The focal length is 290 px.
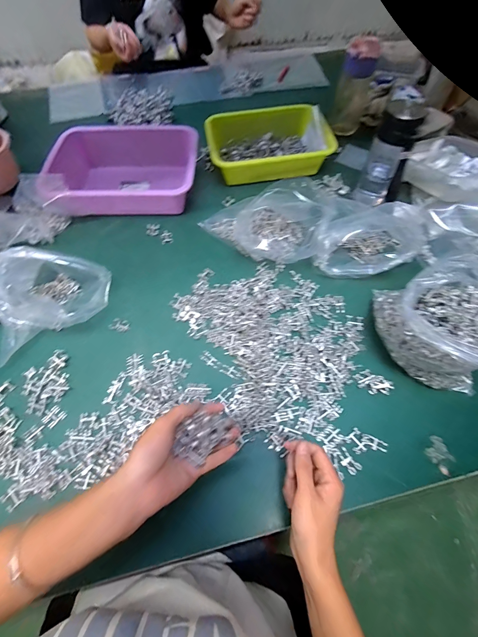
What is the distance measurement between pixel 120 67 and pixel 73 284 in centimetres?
90.6

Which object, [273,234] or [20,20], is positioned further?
[20,20]

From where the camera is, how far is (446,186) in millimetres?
561

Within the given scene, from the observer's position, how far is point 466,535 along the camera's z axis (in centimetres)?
92.8

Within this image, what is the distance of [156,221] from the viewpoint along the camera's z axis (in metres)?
0.606

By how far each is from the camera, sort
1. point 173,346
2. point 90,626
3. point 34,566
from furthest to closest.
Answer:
point 173,346, point 34,566, point 90,626

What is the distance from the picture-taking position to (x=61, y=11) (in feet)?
4.429

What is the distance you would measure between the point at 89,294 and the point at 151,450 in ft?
1.078

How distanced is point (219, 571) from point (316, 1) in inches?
88.79

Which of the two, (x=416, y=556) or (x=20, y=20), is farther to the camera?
(x=20, y=20)

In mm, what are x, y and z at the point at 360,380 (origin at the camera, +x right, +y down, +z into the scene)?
(183, 93, 432)

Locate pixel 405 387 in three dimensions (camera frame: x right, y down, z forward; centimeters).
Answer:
(24.7, 10.3, 42.7)

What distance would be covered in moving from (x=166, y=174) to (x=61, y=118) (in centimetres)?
39.2

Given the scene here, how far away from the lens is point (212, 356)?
1.513 ft

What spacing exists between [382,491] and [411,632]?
783 millimetres

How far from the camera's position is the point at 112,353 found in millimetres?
469

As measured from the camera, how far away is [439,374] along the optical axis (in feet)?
1.308

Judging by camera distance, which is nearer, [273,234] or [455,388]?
[455,388]

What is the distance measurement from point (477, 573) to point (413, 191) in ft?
3.760

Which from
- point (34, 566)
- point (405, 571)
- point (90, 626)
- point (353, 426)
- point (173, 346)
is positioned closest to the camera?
point (90, 626)

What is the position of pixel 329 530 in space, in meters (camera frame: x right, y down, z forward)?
(0.091, 0.212, 0.289)

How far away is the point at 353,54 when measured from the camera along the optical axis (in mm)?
591

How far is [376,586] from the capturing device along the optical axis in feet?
2.813
